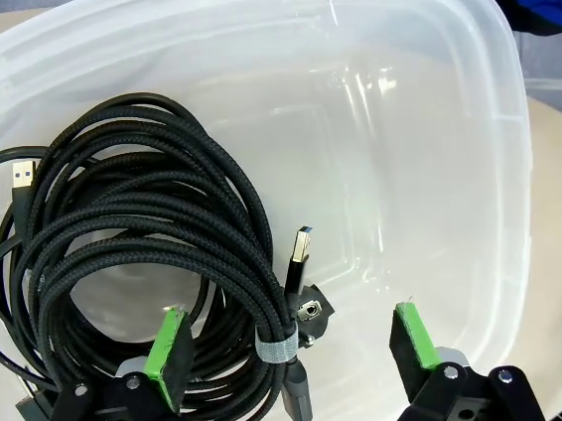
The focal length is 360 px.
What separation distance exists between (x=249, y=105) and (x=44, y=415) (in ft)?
0.714

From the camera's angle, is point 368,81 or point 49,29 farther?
point 368,81

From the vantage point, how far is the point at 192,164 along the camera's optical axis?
161mm

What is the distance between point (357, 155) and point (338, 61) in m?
0.061

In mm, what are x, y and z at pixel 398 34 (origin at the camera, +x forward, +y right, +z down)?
(144, 53, -80)

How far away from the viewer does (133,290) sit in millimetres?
198

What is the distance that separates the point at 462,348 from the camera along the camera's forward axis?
0.585ft

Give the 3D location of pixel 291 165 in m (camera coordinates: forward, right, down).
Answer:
(0.214, 0.006, -0.027)

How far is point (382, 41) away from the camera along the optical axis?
0.517 feet

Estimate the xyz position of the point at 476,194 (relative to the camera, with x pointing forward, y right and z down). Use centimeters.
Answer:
(15.9, 9.5, -0.9)

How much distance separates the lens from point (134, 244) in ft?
0.409

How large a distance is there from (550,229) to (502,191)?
29.0 centimetres

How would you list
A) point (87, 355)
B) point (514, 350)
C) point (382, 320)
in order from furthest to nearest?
point (514, 350)
point (382, 320)
point (87, 355)

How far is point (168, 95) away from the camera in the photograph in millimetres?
178

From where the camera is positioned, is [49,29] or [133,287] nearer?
[49,29]

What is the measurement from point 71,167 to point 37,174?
0.063 ft

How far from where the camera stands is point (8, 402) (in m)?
0.195

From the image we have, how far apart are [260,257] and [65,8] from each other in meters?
0.117

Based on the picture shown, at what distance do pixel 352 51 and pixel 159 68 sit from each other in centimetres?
10.3

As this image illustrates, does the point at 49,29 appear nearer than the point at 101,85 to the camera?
Yes

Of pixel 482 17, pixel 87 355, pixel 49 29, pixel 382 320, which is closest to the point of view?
pixel 49 29

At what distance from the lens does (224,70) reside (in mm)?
180

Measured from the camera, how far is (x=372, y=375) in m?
0.294
